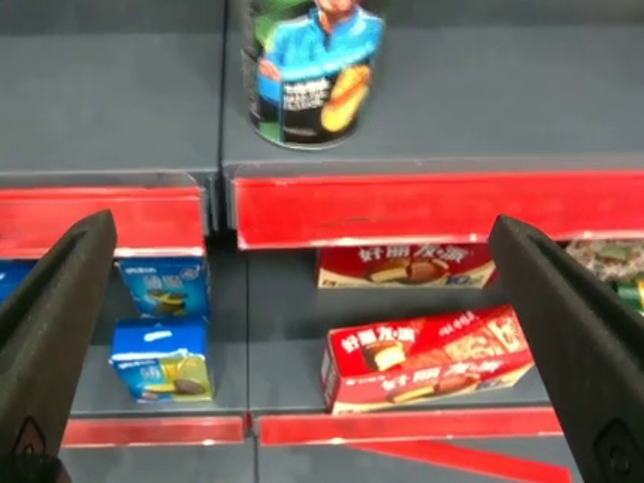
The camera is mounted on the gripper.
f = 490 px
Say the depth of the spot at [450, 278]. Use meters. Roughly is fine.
0.70 meters
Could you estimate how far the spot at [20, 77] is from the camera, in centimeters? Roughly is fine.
30 centimeters
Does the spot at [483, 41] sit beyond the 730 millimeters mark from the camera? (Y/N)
N
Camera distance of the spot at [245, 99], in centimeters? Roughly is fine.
31 centimeters
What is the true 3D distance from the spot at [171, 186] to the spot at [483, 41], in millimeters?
249 millimeters
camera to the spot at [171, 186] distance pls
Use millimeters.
268 millimeters
